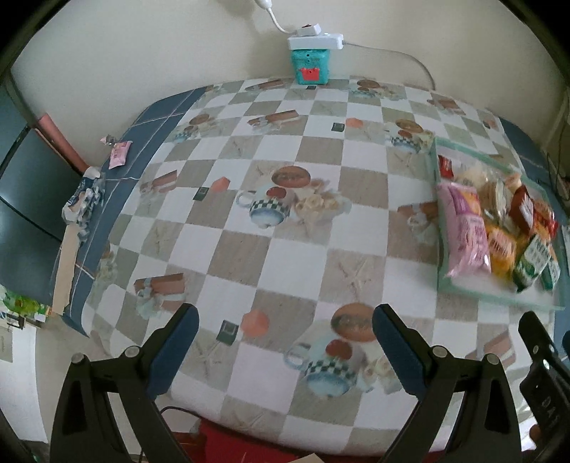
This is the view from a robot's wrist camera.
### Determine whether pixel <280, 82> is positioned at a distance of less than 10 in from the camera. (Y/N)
N.

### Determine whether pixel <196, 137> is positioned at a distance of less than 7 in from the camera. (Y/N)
N.

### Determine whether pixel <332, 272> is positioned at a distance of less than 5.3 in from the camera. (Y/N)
N.

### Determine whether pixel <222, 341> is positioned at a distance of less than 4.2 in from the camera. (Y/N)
N.

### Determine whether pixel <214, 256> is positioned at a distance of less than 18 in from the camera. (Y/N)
Y.

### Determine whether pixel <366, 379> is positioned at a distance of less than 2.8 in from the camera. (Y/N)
N.

